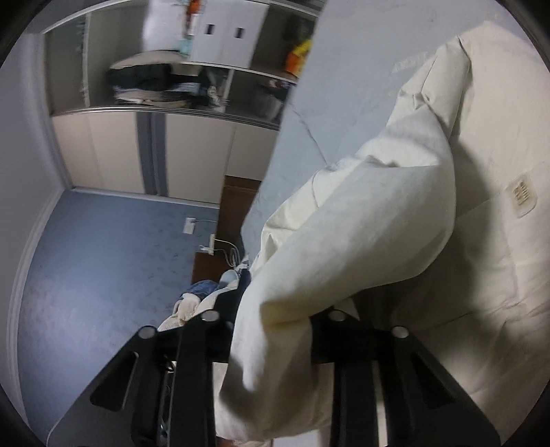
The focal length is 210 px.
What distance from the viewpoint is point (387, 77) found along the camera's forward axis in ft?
0.816

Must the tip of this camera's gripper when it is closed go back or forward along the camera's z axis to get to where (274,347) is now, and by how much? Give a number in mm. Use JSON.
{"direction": "back", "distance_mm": 70}

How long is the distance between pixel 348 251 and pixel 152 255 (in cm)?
182.9

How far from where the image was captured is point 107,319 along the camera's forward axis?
1.120 metres

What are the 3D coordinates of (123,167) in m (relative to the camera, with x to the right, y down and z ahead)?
(-1.360, -0.514, 1.507)

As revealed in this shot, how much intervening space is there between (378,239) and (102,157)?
7.052ft

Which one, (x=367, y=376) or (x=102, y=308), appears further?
(x=102, y=308)

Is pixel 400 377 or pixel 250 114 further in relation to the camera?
pixel 250 114

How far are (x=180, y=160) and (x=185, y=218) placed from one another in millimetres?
565

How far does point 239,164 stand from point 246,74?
2.428 ft

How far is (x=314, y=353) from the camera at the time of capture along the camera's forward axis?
0.061 meters

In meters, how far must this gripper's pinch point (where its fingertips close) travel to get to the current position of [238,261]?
1.410

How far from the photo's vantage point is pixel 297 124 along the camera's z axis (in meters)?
0.662

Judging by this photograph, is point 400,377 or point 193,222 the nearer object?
point 400,377

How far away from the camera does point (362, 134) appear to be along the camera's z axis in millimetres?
334

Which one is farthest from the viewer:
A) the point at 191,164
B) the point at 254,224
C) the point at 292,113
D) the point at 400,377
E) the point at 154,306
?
the point at 191,164

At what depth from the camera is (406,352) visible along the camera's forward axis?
49mm

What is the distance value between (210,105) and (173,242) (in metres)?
1.159

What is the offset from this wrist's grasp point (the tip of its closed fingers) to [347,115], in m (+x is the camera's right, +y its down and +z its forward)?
(0.150, -0.265, 0.254)

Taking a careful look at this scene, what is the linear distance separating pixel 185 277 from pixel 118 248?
0.697 m

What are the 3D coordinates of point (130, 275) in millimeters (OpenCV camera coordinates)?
(-1172, 418, 1390)

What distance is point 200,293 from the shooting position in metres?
1.048

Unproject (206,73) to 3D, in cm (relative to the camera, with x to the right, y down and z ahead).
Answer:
(-47.1, -103.7, 112.6)

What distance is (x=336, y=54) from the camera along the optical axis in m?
0.406

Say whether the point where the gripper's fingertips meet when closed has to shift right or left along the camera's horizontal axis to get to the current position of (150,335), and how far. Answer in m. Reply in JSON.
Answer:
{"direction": "left", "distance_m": 0.045}

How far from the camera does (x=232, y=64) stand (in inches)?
41.23

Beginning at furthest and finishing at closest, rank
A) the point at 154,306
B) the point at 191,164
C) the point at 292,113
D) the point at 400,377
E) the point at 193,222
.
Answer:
the point at 193,222, the point at 191,164, the point at 154,306, the point at 292,113, the point at 400,377
